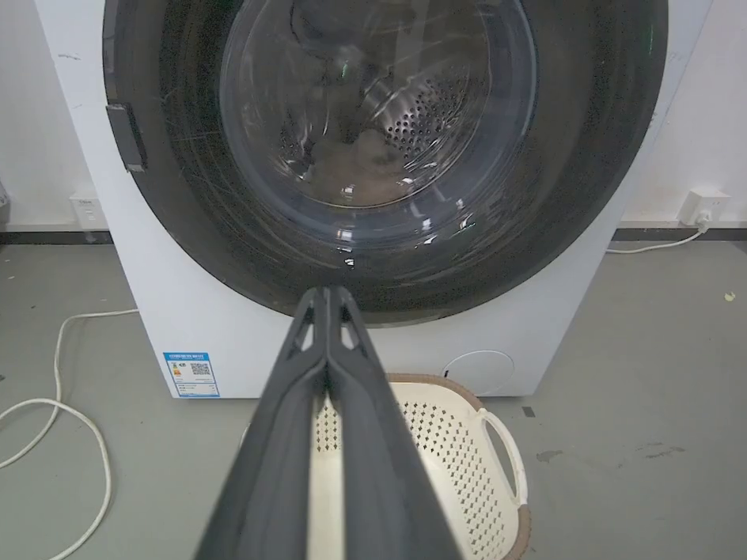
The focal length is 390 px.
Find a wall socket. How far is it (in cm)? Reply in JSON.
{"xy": [705, 198], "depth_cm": 99.6}
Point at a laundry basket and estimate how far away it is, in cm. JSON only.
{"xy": [449, 420], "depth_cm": 54.0}
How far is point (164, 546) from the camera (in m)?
0.497
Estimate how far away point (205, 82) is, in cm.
36.5
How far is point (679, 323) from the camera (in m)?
0.830
